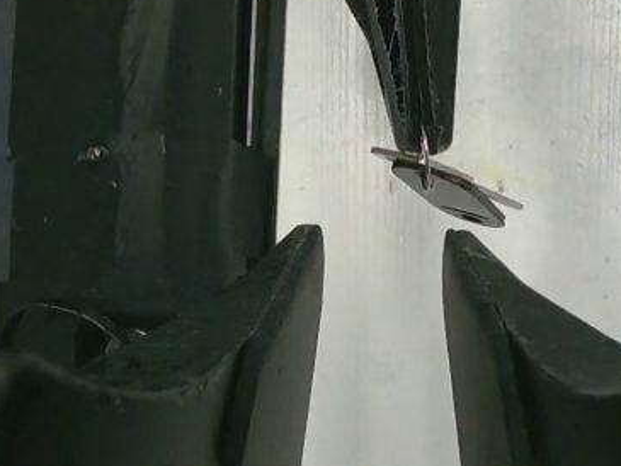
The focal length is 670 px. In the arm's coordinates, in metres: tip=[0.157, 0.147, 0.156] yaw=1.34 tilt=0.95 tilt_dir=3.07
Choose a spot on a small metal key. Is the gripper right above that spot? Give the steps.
Small metal key: pixel (419, 172)
Where the gripper would land: (461, 227)
Gap right in the picture: about 0.006 m, after correcting for the viewing angle (in raw pixels, the point is left of the landing spot)
Gap up in the picture: about 0.017 m
Picture right, in the arm's axes = (cos(yaw), sin(yaw)) = (cos(1.34), sin(1.34)) = (0.229, 0.973)
Picture up, in the arm's axes = (-sin(yaw), cos(yaw)) = (-0.973, 0.229)
Move = gap right * picture right + gap up * picture up = 0.006 * (0.229, 0.973) + 0.017 * (-0.973, 0.229) = (-0.015, 0.010) m
Target = tip + move = (0.157, 0.147) + (-0.015, 0.010) = (0.142, 0.157) m
Length of the move = sqrt((-0.015)^2 + 0.010^2) = 0.018 m
Lined up (within 0.02 m)? 0.018 < 0.02, so yes
